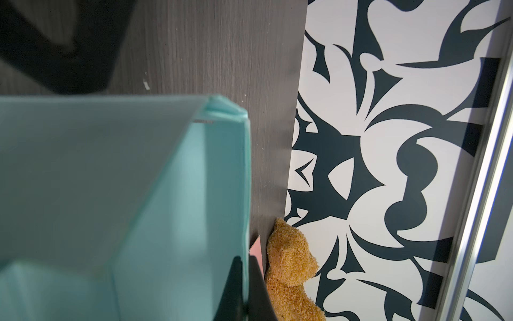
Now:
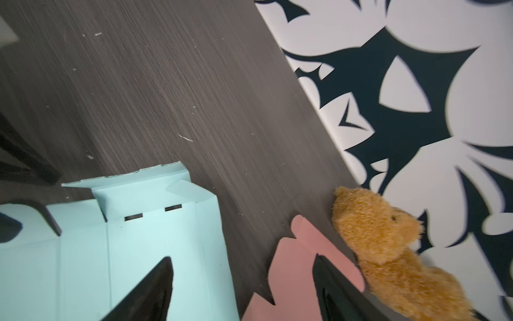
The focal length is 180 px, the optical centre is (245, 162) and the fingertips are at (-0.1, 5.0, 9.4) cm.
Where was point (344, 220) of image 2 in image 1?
[288, 251]
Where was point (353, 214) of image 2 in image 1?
[294, 249]
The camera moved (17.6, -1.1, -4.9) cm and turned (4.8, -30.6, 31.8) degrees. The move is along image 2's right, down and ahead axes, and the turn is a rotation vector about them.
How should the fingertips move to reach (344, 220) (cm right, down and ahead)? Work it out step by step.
Match in image 1: (288, 251)
Lens distortion: small
Without the rotation = (288, 251) rotated by (-4.8, 30.6, -31.8) degrees = (500, 226)
Shift in x = 500 − 344 = 156 px
Pixels from centre = 500 − 245 = 255 px
Depth = (focal length × move right − pixels from centre × move ahead) ÷ shift = (180 × 17.6 − 255 × (-4.9)) ÷ 156 = (3168 − (-1249.5)) ÷ 156 = 4417.5 ÷ 156 = 28.3 cm
Right of the camera ≈ 15.7 cm
Down from the camera ≈ 8.6 cm
Offset = (right, down, depth) − fingertips = (15.7, 8.6, 28.3) − (-0.1, 5.0, 9.4) = (15.8, 3.6, 18.9) cm
Between the fingers? no
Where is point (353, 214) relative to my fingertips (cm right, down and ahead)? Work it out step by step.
Match in image 1: (294, 249)
Lens distortion: small
Without the rotation = (294, 249) rotated by (-4.8, 30.6, -31.8) degrees = (511, 220)
Shift in x = 511 − 353 = 158 px
Pixels from centre = 511 − 245 = 266 px
Depth = (focal length × move right − pixels from centre × move ahead) ÷ shift = (180 × 17.6 − 266 × (-4.9)) ÷ 158 = (3168 − (-1303.4)) ÷ 158 = 4471.4 ÷ 158 = 28.3 cm
Right of the camera ≈ 17.2 cm
Down from the camera ≈ 7.8 cm
Offset = (right, down, depth) − fingertips = (17.2, 7.8, 28.3) − (-0.1, 5.0, 9.4) = (17.3, 2.8, 18.9) cm
Between the fingers? no
